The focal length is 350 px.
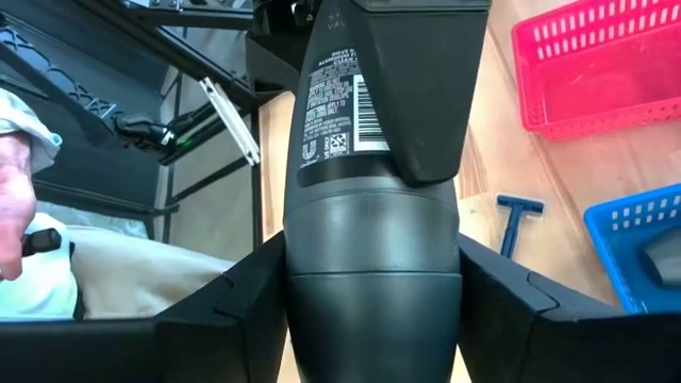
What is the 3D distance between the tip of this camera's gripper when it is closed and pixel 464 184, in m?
0.280

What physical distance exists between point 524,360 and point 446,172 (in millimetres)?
41

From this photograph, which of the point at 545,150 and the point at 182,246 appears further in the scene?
the point at 182,246

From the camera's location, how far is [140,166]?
2501 mm

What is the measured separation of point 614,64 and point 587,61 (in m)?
0.021

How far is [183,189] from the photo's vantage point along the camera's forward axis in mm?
2302

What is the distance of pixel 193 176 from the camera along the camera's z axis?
2.285m

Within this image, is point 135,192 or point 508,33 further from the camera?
point 135,192

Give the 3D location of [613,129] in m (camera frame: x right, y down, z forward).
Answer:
(0.233, -0.052, 0.291)

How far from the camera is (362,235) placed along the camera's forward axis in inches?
2.62

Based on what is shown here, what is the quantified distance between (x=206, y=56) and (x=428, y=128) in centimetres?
52.7

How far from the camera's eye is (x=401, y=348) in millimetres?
64

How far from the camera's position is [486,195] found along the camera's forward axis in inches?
13.58

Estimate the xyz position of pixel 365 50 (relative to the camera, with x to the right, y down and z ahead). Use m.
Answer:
(0.005, -0.028, 0.070)

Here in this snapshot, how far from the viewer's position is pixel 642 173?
278mm

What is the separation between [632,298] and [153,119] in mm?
749

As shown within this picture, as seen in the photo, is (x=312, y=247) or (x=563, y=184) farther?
(x=563, y=184)

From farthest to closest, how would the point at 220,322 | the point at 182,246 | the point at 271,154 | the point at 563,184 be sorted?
1. the point at 182,246
2. the point at 271,154
3. the point at 563,184
4. the point at 220,322

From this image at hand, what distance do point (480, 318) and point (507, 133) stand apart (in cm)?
31.3

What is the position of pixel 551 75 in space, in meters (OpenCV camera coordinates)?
(0.210, -0.114, 0.340)

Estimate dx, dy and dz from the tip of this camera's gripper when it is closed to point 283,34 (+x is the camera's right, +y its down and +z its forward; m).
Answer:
(-0.031, -0.076, 0.019)

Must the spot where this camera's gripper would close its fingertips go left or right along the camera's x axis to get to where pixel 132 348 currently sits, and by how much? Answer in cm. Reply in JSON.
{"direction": "left", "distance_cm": 3.2}

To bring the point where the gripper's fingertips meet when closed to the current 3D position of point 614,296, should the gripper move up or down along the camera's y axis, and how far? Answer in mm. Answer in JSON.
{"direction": "down", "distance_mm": 63}

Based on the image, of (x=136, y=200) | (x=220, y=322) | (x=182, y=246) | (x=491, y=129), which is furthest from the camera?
(x=136, y=200)

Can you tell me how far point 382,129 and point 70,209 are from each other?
2.595 meters

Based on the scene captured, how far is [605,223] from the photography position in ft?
0.850

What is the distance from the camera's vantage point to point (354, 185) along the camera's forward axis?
2.71 inches
